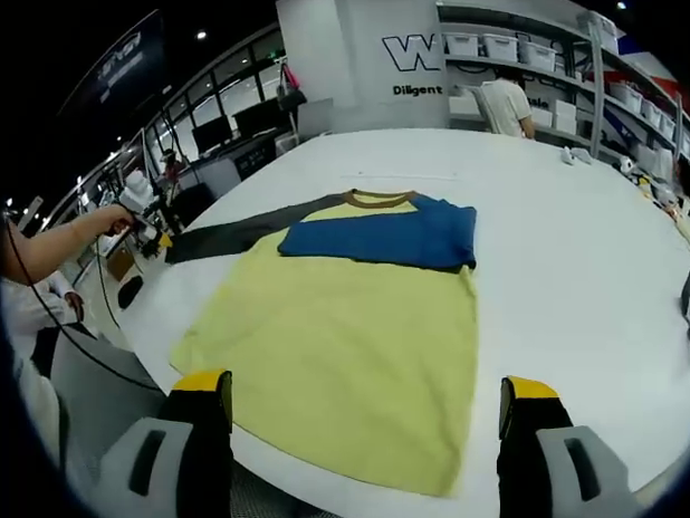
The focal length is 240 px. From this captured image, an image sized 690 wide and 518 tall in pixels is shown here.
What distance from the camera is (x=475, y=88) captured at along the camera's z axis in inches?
37.91

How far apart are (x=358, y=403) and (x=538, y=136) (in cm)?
275.8

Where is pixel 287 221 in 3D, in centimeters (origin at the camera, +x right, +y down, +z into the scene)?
(-10.9, -7.1, 43.2)

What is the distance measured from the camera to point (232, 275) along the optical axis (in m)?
0.35

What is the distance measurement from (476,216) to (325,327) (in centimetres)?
28.7

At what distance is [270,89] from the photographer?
9.191 ft

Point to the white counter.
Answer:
(572, 214)

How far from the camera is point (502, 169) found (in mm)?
475

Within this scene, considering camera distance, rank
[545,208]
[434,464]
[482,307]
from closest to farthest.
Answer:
[434,464]
[482,307]
[545,208]

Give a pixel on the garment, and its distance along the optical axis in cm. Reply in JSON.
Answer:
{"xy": [348, 326], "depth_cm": 23.9}

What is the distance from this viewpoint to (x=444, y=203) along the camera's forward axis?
1.224ft

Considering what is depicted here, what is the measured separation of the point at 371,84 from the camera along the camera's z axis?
2.08 metres

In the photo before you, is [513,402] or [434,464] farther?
[434,464]

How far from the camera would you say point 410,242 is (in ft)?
1.03

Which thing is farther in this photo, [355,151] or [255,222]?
[355,151]

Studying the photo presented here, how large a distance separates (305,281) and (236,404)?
176 mm

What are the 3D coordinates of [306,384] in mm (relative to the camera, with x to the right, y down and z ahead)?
(-38, 118, 198)

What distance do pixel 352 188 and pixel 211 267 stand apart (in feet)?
1.10

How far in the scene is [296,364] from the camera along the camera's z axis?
8.53 inches
